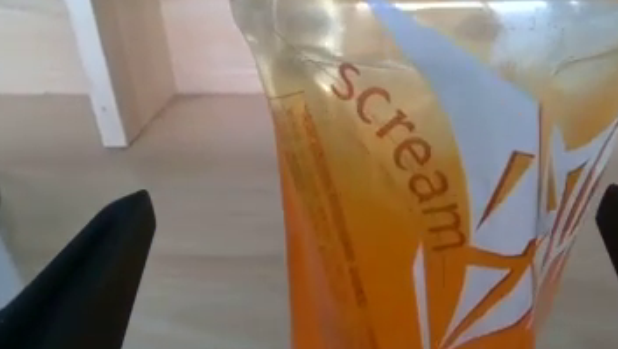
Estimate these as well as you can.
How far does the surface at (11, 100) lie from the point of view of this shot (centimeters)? Maybe 50.0 centimeters.
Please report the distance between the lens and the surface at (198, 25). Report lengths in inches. That's 18.1 inches.
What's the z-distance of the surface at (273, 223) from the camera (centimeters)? Roughly 31.0 centimeters from the viewpoint.
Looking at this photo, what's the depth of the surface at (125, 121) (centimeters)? The camera is 41.0 centimeters from the surface at (125, 121).
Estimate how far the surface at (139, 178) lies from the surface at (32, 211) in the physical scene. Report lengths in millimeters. Just about 64 millimeters.
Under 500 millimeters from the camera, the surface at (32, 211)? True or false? True.
